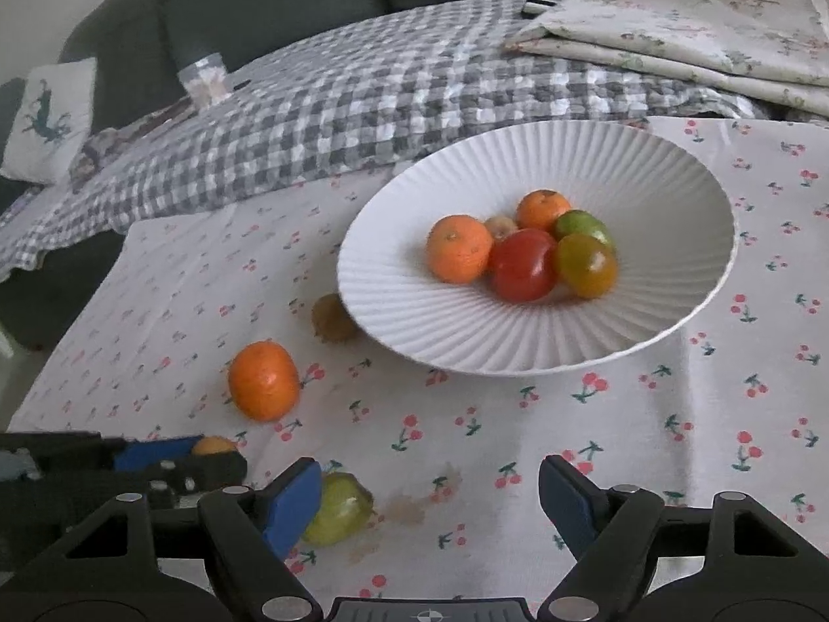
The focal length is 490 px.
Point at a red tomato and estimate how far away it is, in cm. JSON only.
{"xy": [523, 264], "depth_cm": 23.7}
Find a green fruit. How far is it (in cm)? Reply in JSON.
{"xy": [336, 508], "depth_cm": 19.1}
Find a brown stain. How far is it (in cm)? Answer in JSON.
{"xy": [411, 508], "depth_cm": 20.2}
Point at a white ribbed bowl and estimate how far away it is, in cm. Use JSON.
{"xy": [660, 184], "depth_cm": 24.8}
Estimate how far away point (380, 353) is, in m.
0.27
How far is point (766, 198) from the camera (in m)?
0.24
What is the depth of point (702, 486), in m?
0.17
